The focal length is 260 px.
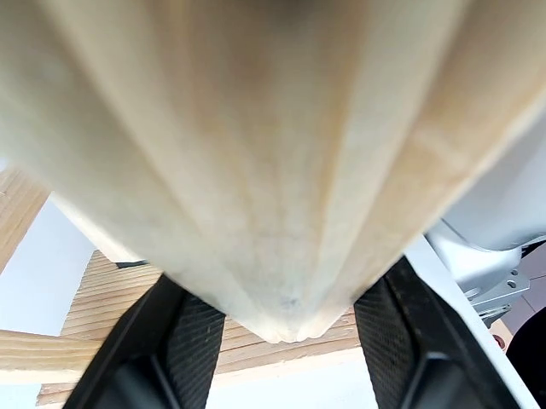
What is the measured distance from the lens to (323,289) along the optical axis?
0.220 feet

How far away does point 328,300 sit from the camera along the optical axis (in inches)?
2.79

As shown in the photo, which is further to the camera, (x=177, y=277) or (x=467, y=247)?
(x=467, y=247)

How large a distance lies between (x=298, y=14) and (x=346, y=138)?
0.022 meters

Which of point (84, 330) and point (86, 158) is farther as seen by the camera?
point (84, 330)

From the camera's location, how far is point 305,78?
46 millimetres

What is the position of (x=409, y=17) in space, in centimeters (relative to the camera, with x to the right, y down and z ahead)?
(2.1, -3.4, 4.3)

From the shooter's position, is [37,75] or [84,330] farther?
[84,330]

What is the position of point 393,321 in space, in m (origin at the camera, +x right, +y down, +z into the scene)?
(0.027, 0.024, 0.061)

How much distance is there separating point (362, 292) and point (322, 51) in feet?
0.196

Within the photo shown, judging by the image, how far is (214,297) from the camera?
68 millimetres

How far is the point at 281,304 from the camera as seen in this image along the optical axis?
6.9cm

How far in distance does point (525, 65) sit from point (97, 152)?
10.2 centimetres

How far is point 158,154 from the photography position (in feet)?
0.176

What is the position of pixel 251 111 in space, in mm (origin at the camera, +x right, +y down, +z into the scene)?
(-6, -21, 49)

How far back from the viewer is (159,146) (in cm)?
5.3

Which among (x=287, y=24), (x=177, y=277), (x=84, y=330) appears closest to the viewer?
(x=287, y=24)

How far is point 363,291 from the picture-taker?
2.90 inches

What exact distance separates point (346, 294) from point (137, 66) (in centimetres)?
7.1

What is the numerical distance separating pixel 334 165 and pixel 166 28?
0.129 ft

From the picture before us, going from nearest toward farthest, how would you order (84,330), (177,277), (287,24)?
(287,24) < (177,277) < (84,330)

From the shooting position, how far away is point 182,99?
0.049m
